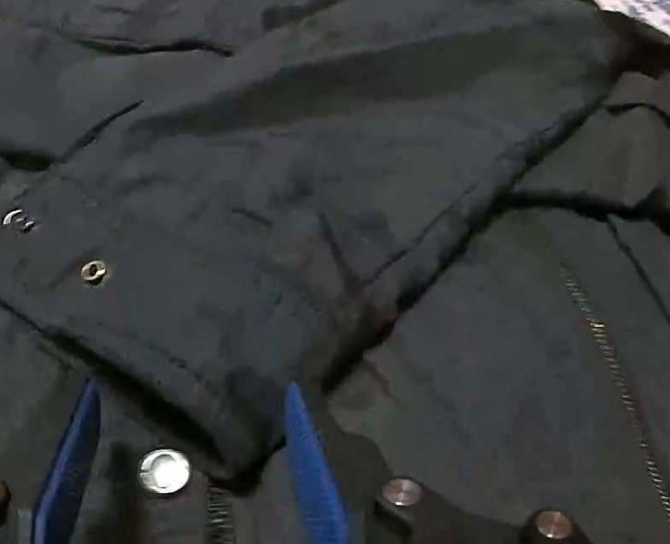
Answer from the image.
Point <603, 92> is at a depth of 27 cm.
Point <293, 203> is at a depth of 18 cm.
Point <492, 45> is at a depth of 26 cm.
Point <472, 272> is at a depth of 18 cm.
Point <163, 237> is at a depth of 16 cm.
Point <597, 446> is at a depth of 14 cm.
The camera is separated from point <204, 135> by 20 cm.
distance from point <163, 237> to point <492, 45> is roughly 21 cm
